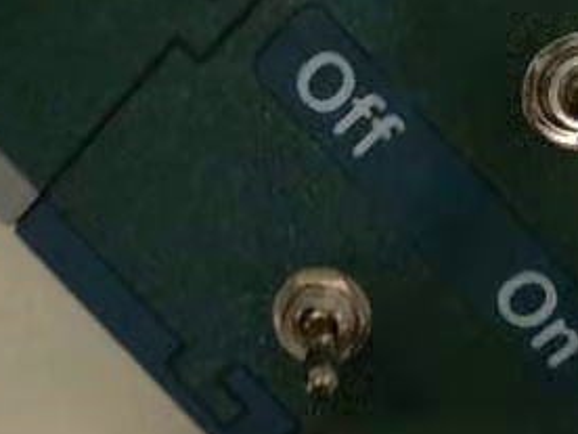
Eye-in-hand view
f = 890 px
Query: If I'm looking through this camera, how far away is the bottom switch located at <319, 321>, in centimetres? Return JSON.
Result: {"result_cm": 14.8}
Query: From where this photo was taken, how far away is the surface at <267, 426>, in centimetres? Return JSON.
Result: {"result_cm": 15.7}
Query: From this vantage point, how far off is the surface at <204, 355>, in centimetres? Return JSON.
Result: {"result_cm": 15.6}
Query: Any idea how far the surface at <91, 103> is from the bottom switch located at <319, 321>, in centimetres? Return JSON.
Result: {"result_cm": 5.3}
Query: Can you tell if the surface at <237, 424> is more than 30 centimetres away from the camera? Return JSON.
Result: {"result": false}
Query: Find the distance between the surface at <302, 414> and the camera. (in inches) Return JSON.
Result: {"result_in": 6.1}
